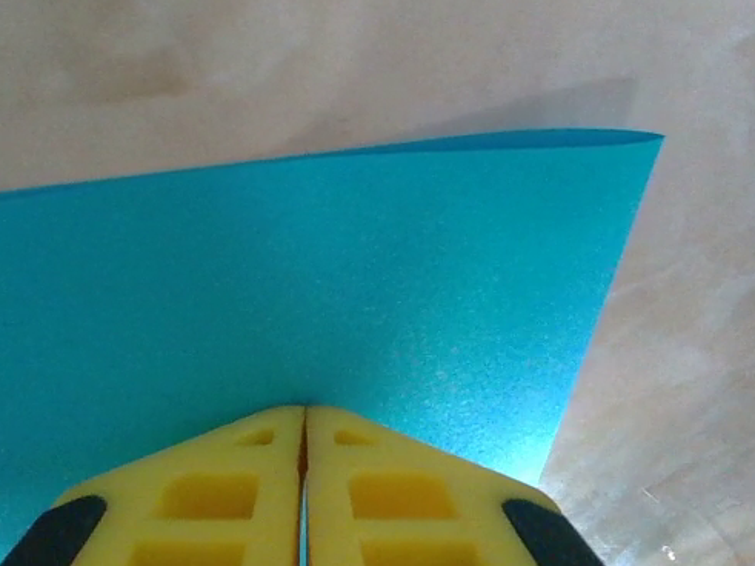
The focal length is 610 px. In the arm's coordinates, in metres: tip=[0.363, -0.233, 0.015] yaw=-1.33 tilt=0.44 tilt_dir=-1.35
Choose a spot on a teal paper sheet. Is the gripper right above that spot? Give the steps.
Teal paper sheet: at (74, 328)
Going straight down, the gripper lands at: (303, 433)
Error right in the image ≈ -0.029 m
Error up in the image ≈ 0.030 m
Image right, in the arm's axes = (cos(yaw), sin(yaw)) = (cos(-1.33), sin(-1.33)) = (0.238, -0.971)
Image up, in the arm's axes = (-sin(yaw), cos(yaw)) = (0.971, 0.238)
Move = error right × image right + error up × image up = -0.029 × (0.238, -0.971) + 0.030 × (0.971, 0.238) = (0.022, 0.035) m
New position = tip + move = (0.363, -0.233) + (0.022, 0.035) = (0.385, -0.198) m
Length of the move = √(0.022² + 0.035²) = 0.041 m
Lined up (within 0.02 m)? 0.041 ≥ 0.02, so no
